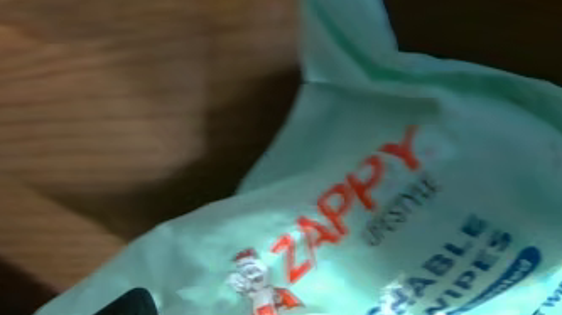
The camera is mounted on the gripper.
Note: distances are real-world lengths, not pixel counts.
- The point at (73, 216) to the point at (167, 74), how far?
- 1.9 inches
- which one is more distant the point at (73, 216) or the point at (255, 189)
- the point at (73, 216)
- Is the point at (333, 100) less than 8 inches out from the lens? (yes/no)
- yes
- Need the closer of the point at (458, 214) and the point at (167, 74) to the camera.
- the point at (458, 214)
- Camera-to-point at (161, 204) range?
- 5.0 inches
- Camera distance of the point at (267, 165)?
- 3.9 inches
